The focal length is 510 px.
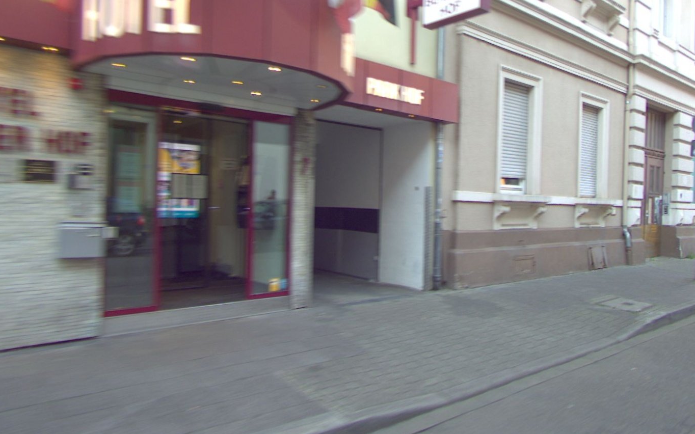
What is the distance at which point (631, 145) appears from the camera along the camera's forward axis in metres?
11.7

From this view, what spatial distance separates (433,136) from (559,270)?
4.03m

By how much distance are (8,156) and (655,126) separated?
14.3 m

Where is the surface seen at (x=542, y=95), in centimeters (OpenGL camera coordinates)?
(368, 219, -937)

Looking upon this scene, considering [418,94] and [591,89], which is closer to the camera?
[418,94]

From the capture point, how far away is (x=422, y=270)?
25.9ft

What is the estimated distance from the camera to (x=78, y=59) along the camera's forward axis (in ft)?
14.7

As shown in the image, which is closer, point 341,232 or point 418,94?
point 418,94

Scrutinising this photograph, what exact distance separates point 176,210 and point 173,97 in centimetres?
291

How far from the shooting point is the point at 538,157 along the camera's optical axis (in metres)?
9.43

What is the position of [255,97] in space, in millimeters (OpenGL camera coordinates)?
(-1063, 1331, -5825)

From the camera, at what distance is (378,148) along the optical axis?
8.66 metres

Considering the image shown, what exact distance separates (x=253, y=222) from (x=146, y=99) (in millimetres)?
1712

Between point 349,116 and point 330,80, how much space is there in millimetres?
2784

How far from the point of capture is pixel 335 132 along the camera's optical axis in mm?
9598

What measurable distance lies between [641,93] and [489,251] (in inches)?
260

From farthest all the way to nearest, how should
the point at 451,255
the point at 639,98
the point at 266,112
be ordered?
the point at 639,98 → the point at 451,255 → the point at 266,112

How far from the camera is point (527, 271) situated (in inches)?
354

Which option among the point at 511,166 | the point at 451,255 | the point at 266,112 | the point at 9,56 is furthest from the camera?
the point at 511,166

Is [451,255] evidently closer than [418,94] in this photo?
No

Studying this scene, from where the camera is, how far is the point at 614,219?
11506 millimetres

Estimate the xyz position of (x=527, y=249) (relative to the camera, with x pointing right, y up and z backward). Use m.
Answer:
(3.22, -0.56, -9.00)

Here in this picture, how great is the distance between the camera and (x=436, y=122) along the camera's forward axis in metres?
7.73
